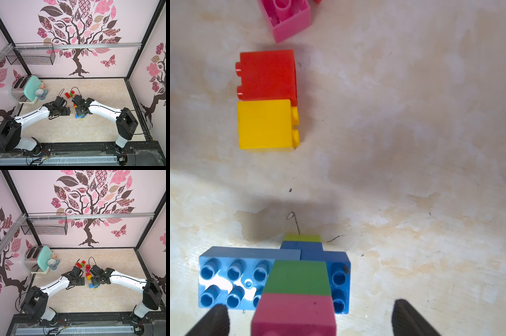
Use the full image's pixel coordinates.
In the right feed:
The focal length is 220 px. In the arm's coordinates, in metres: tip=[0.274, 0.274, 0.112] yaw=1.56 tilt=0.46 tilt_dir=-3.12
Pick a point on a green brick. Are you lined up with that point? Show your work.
Green brick: at (297, 277)
Going straight down, the gripper lands at: (311, 315)
Error right in the picture ≈ -0.007 m
Error up in the picture ≈ 0.008 m
Picture right, in the arm's axes = (cos(yaw), sin(yaw)) = (cos(1.56), sin(1.56)) = (0.011, 1.000)
Picture up, in the arm's axes = (-sin(yaw), cos(yaw)) = (-1.000, 0.011)
Move = error right × picture right + error up × picture up = -0.007 × (0.011, 1.000) + 0.008 × (-1.000, 0.011) = (-0.008, -0.007) m
New position = tip + move = (0.274, 0.274) + (-0.008, -0.007) = (0.266, 0.267) m
Length of the move = √((-0.008)² + (-0.007)²) = 0.011 m
Lined up (within 0.02 m)? 0.011 < 0.02, so yes
